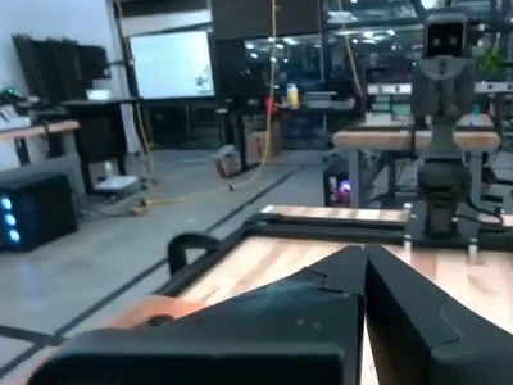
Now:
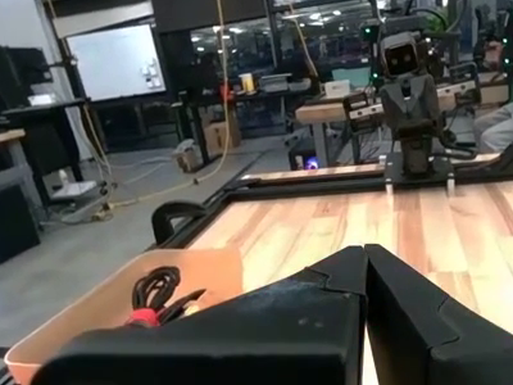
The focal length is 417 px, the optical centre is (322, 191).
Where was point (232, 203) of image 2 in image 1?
[249, 238]
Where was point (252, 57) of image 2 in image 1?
[301, 68]
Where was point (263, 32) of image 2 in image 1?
[315, 46]
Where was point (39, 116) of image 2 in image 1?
[93, 110]
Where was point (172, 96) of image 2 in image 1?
[219, 102]
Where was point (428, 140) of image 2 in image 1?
[454, 201]
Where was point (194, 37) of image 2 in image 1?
[248, 45]
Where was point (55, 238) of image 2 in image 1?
[93, 227]
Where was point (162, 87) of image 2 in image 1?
[211, 92]
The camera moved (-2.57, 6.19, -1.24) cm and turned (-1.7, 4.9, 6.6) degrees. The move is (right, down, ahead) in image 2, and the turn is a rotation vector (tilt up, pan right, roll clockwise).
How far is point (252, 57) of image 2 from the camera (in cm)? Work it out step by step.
Match in image 1: (301, 68)
Lens distortion: small
Corrected for the turn = (301, 68) rotated by (1.7, -4.9, -6.6) degrees = (250, 59)
Shift in x = 250 - 252 = -2 px, too small to triangulate
Depth: about 446.6 cm
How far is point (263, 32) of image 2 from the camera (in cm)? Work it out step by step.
Match in image 1: (315, 46)
Lens distortion: small
Corrected for the turn = (315, 46) rotated by (1.7, -4.9, -6.6) degrees = (261, 35)
Shift in y = 35 - 32 = 3 px, too small to triangulate
Depth: about 439.7 cm
